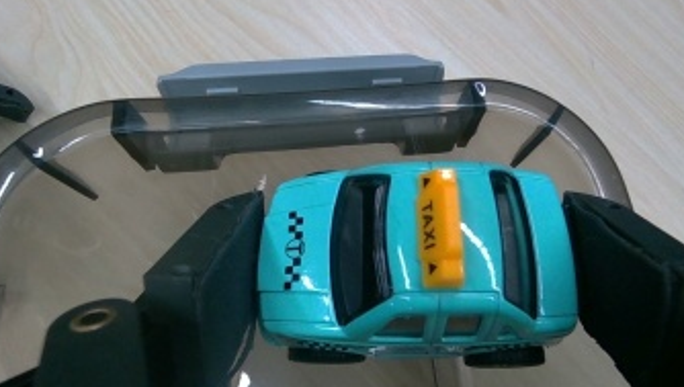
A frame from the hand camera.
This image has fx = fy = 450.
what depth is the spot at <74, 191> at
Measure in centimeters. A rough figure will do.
13

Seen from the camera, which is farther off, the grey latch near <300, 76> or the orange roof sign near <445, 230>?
grey latch

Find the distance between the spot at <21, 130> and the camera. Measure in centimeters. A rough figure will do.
26

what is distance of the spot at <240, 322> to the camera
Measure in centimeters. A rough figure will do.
8

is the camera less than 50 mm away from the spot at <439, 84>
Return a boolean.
False

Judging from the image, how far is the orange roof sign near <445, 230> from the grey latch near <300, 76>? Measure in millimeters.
84

